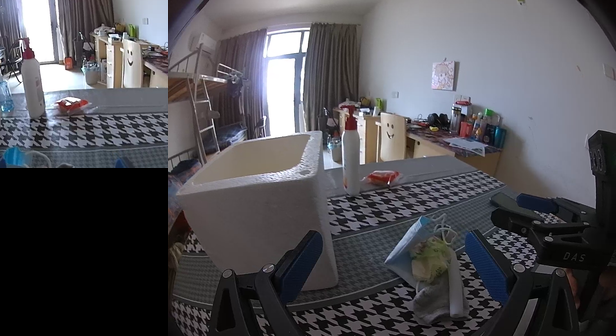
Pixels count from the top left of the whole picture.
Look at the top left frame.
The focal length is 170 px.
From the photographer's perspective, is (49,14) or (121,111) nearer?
(121,111)

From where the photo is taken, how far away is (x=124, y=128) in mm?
363

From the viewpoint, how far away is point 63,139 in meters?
0.330

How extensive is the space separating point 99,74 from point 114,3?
6.042 feet

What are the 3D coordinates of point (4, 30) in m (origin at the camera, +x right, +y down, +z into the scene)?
(-1.718, -1.288, 3.375)

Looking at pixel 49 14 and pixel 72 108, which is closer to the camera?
pixel 72 108

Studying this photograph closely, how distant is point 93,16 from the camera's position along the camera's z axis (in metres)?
3.598

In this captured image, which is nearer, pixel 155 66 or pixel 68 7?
pixel 155 66

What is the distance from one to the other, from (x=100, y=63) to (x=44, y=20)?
1.910 m

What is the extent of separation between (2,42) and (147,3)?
9.787ft

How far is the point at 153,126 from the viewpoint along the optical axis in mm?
365

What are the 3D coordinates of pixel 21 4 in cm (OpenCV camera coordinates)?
(-137.5, -195.1, 347.7)

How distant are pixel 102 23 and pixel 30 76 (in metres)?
3.629

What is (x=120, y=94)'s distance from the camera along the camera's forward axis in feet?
1.753

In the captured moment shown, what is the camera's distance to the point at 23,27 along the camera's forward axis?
3.631 m

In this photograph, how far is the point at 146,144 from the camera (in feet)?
1.013

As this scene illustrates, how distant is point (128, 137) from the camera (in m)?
0.331
